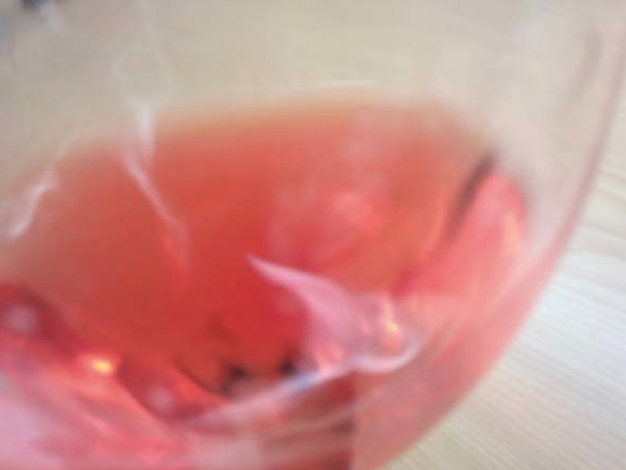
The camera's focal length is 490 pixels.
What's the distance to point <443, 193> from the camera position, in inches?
Approximately 11.5 in

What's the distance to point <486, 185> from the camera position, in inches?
Approximately 11.3 in

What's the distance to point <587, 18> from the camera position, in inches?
Approximately 14.2 in

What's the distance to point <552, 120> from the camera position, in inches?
Approximately 12.1 in

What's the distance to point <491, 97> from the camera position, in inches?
Approximately 13.2 in

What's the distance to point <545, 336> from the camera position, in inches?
Approximately 8.9 in

